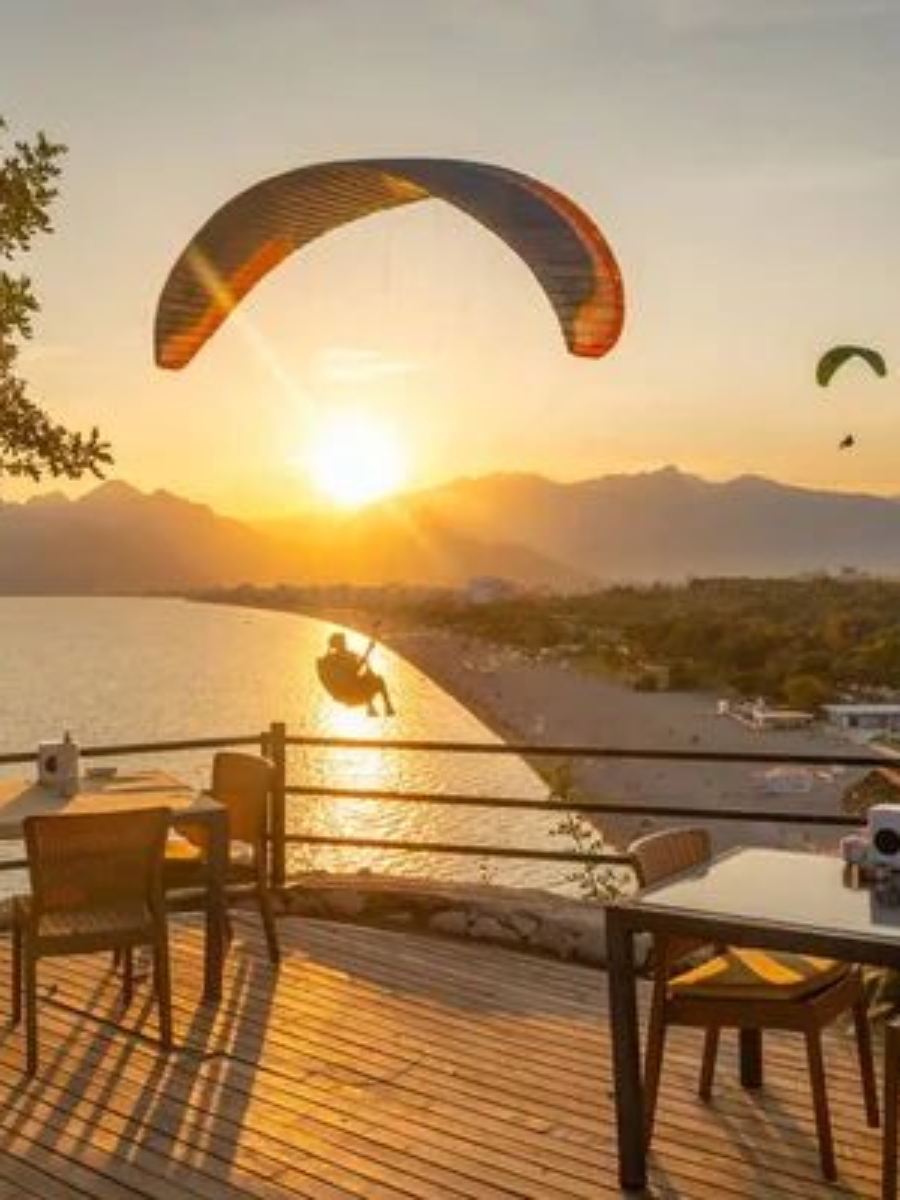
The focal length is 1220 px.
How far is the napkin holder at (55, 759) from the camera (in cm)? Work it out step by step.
Edge pixels: (67, 729), (67, 796)
Real size ≈ 29.7 cm
Size in the image = 796 - 729 = 67 px
Distance = focal length * real size / size in the image = 1220 * 29.7 / 67 = 540.8 cm
